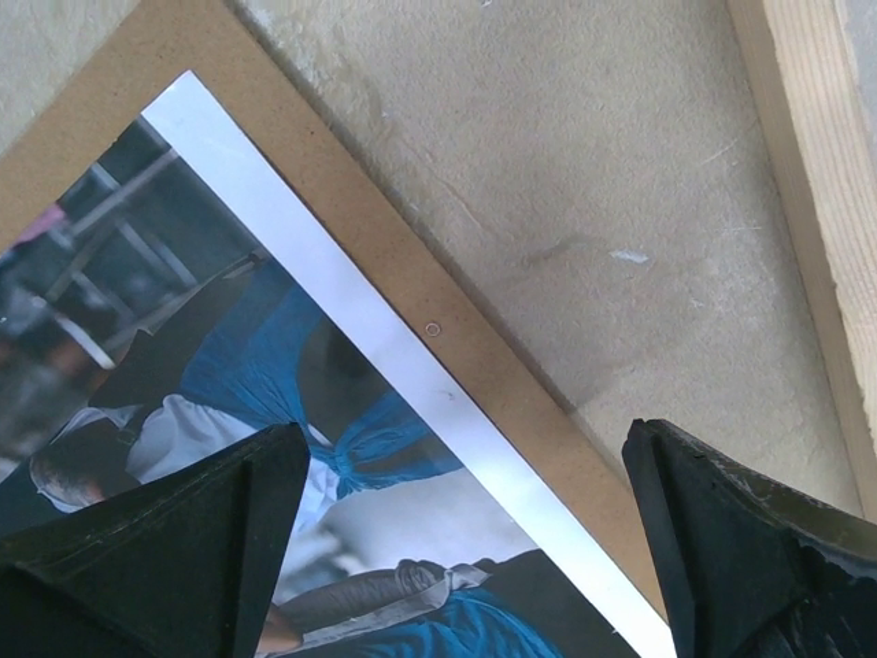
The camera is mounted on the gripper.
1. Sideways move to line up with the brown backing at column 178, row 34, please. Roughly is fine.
7 centimeters left
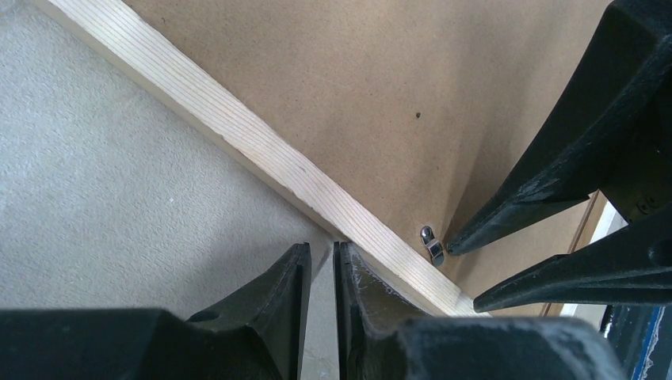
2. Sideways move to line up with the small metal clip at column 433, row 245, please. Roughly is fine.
6 centimeters right
